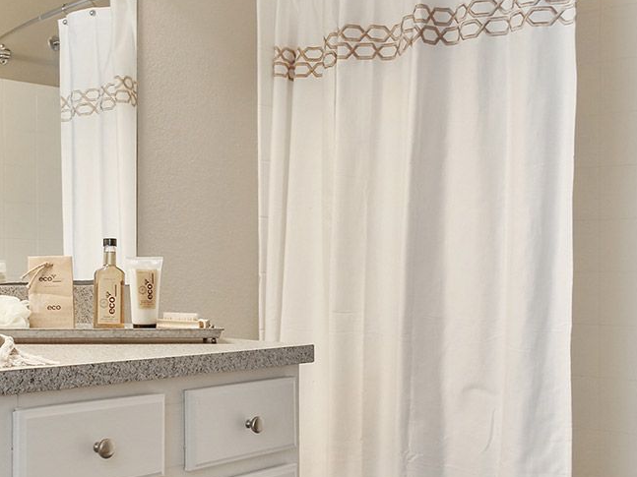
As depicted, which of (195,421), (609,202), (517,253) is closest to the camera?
(195,421)

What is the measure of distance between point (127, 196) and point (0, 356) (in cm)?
88

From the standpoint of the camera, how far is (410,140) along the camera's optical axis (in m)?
2.09

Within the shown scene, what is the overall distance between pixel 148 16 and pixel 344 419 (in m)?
1.14

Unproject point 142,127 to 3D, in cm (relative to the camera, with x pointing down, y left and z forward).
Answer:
(-27, 44, 202)

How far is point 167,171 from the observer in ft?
6.85

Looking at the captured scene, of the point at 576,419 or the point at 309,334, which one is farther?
the point at 576,419

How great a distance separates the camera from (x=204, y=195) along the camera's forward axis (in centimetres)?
220

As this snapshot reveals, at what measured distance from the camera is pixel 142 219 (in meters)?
2.01

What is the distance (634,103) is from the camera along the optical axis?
2633 millimetres

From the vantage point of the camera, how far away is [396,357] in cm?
210

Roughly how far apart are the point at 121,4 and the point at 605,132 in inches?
59.1

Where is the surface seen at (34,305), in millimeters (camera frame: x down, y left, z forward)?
(134, 572, 1606)

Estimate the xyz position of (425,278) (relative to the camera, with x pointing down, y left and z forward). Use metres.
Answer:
(0.10, -0.25, 2.09)

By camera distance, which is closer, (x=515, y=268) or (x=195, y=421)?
(x=195, y=421)

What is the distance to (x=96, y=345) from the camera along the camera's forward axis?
1.52 m

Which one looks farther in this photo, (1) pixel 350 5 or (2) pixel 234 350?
(1) pixel 350 5

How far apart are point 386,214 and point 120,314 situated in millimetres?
776

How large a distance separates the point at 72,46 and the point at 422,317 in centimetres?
105

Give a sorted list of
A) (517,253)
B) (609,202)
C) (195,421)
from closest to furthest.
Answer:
1. (195,421)
2. (517,253)
3. (609,202)

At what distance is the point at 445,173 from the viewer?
210cm

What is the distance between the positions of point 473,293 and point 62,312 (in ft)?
3.15

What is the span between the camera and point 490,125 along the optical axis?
2.06 metres
